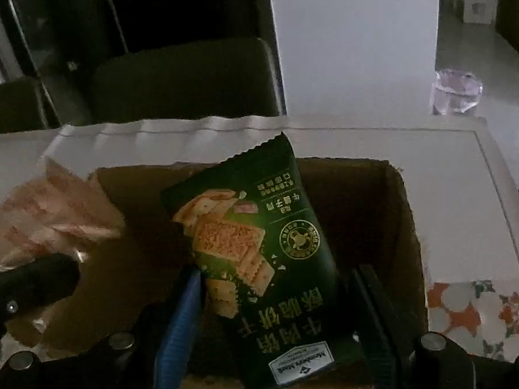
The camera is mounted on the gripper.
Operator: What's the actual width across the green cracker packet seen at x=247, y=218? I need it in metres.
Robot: 0.043 m
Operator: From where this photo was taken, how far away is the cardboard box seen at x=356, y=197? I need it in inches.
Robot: 9.8 in
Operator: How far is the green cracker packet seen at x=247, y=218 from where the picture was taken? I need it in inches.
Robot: 4.7 in
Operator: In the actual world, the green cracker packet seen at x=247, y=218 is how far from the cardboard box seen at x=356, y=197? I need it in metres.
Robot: 0.146 m
